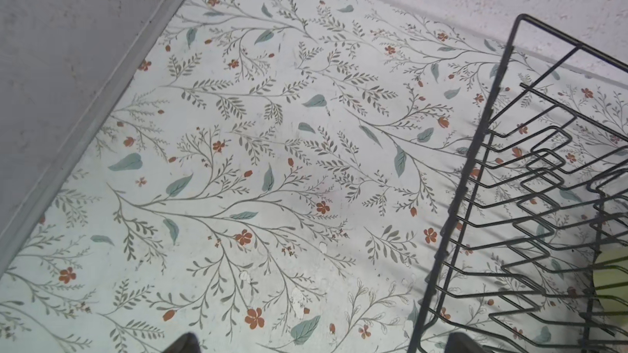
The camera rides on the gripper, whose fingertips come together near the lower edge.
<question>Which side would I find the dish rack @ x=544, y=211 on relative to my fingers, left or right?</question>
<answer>Right</answer>
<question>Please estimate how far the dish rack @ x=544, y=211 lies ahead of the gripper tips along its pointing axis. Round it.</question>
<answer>22 centimetres</answer>
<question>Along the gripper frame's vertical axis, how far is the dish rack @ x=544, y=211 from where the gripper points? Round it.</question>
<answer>Down: 7 centimetres</answer>
